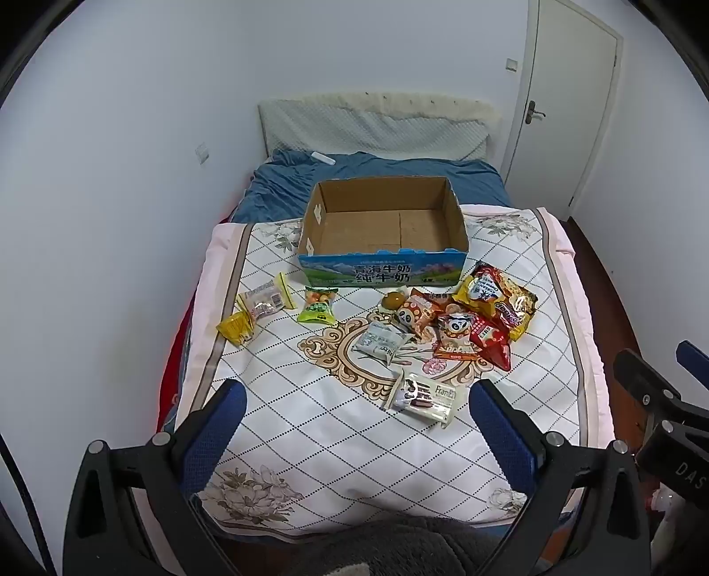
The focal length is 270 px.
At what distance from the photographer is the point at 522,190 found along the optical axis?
5.798 feet

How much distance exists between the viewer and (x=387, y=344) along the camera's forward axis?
18.27 inches

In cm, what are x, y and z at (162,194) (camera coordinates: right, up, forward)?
(-67.9, 37.9, 73.0)

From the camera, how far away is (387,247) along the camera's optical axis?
0.600 meters

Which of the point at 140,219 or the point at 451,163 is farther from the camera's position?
the point at 451,163

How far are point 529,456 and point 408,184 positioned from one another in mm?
639

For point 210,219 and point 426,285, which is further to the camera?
point 210,219

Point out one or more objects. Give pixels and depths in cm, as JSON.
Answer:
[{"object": "yellow-red noodle bag", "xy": [496, 299], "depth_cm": 47.6}, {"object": "white diamond-pattern quilt", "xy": [309, 434], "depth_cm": 35.7}, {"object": "white Franzzi biscuit pack", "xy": [422, 396], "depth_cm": 37.7}, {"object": "blue blanket", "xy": [283, 186], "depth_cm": 132.0}, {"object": "grey-white packet", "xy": [380, 341], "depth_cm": 47.2}, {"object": "green packet", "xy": [318, 305], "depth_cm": 52.2}]

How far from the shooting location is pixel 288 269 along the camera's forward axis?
57.6cm

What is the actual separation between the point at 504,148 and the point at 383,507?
209.7 cm

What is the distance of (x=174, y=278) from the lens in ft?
2.792

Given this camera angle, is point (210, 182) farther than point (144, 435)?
Yes

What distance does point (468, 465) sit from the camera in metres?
0.331

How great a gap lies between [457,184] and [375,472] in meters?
1.458

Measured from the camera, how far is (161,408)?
68.7 centimetres

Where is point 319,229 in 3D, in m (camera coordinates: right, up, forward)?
(-0.083, 0.168, 0.609)

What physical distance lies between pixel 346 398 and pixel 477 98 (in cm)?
186.2

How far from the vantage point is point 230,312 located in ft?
1.670
